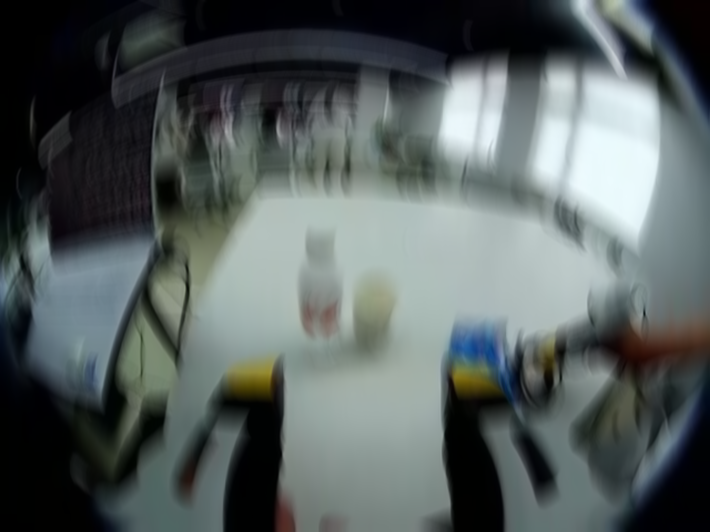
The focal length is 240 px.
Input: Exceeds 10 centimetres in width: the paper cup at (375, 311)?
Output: no
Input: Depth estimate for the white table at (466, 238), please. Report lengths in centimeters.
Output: about 73.3 centimetres
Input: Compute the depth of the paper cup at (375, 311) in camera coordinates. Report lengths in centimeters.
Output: about 29.4 centimetres
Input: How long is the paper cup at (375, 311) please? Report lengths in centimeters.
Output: about 10.3 centimetres
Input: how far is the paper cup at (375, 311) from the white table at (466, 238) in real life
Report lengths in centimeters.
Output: about 56.9 centimetres
